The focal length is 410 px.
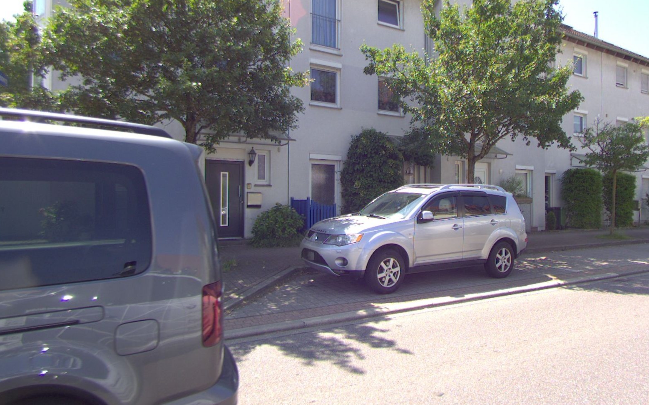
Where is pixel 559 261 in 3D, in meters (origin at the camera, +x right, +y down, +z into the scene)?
(5.25, 1.28, 8.84)

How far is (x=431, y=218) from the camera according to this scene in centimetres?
671

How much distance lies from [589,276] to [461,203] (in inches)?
111

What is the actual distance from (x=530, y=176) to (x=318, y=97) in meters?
9.37

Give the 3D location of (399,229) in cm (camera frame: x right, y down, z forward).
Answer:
(120, 41, 645)

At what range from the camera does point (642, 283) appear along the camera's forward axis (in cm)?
700

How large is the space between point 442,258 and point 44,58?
6459 mm

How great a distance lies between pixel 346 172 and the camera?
12239 millimetres

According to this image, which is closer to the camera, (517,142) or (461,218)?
(461,218)

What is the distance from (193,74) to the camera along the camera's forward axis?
18.8ft

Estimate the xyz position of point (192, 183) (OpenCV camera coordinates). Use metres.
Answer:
(-0.67, -0.10, 2.16)

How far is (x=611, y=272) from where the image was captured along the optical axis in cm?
795

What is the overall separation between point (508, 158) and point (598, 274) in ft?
26.8

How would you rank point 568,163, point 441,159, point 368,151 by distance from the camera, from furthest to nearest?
point 568,163
point 441,159
point 368,151

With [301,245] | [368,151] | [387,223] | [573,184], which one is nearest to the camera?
[387,223]

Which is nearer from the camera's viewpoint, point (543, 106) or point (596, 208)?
point (543, 106)

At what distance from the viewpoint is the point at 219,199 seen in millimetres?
3554

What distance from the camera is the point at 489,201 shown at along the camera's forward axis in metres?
7.57

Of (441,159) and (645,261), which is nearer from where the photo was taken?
(645,261)

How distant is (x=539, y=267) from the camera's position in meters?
8.25

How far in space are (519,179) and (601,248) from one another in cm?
419

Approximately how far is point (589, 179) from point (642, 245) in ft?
17.4

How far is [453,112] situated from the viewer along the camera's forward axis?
8669mm
